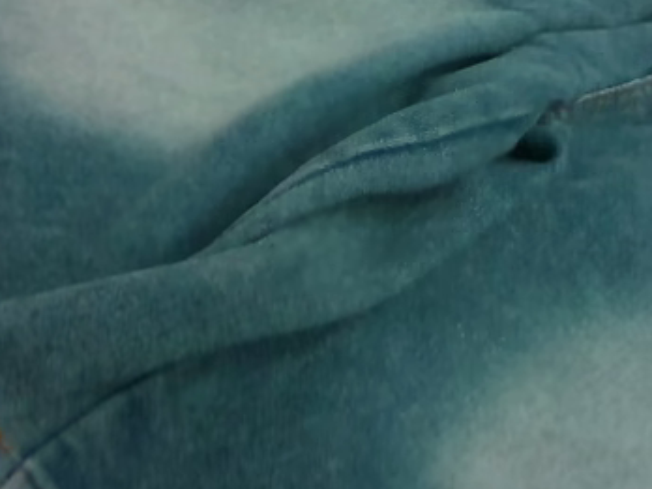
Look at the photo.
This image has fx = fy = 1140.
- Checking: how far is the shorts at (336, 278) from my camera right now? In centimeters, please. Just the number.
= 27.5
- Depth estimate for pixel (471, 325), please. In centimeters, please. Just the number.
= 30.1
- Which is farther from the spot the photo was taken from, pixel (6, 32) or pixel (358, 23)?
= pixel (358, 23)
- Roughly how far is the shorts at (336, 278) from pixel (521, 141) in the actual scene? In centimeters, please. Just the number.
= 8.7
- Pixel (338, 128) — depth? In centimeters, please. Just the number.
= 30.8
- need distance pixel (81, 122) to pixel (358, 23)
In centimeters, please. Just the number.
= 10.9
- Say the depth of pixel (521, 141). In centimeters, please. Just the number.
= 33.2
